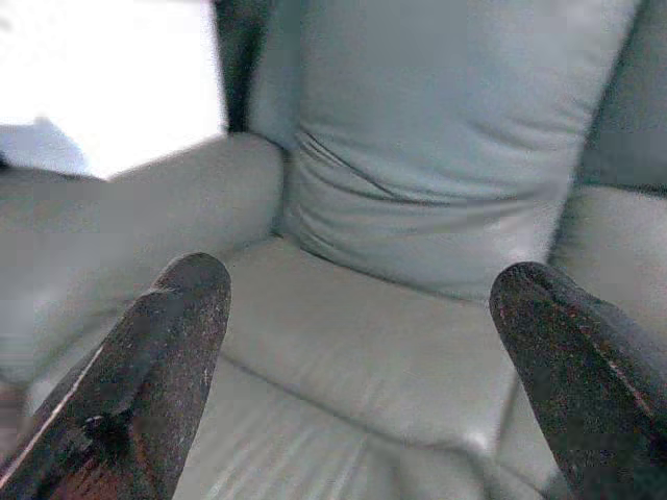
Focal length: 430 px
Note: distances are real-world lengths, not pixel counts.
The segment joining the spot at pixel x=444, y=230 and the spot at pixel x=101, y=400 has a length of 63.1 centimetres.
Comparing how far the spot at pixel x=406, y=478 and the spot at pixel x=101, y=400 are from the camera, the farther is the spot at pixel x=406, y=478.
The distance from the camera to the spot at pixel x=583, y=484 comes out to 7.0 centimetres.
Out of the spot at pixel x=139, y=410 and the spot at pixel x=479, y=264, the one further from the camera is the spot at pixel x=479, y=264.
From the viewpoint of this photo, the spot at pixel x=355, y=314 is 62.4 centimetres away.
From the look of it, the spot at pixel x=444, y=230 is 65.4 centimetres from the camera.
